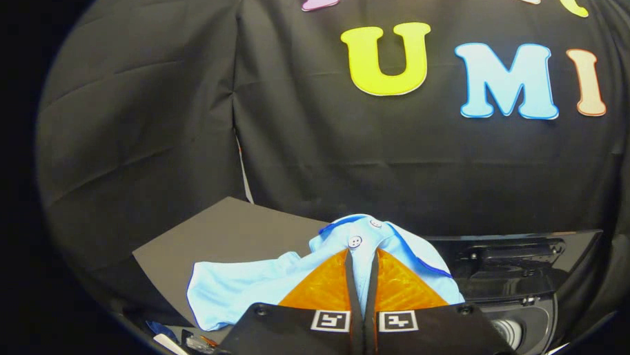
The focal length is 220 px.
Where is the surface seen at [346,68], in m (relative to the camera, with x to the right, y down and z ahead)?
(0.092, -0.442, 0.694)

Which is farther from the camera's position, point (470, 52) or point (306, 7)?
point (306, 7)

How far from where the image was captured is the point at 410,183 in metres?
0.761

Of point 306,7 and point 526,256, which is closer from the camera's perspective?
point 526,256

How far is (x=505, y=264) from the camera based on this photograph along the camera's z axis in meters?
0.215

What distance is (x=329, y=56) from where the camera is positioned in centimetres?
69.1

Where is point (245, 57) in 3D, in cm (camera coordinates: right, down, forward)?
(-33.0, -55.2, 77.5)

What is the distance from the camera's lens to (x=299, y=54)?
71.3 centimetres

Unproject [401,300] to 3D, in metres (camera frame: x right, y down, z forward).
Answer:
(0.033, 0.064, 0.079)

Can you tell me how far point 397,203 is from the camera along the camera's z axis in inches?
32.15

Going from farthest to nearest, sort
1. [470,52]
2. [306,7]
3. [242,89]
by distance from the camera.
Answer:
[242,89]
[306,7]
[470,52]

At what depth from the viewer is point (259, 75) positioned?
78.6 centimetres

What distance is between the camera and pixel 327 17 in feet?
2.039

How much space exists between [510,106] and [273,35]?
3.062 feet

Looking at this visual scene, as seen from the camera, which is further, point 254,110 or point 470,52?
point 254,110

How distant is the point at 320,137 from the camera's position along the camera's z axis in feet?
2.712

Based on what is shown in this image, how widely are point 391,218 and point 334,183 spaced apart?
28.5cm

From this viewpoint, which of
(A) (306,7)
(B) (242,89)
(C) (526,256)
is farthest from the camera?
(B) (242,89)

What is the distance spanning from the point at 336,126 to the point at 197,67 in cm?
64.4

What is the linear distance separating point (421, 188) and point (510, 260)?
561 mm

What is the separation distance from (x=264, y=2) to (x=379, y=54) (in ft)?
2.009

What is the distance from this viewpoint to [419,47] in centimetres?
55.7

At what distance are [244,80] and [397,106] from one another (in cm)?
63.2
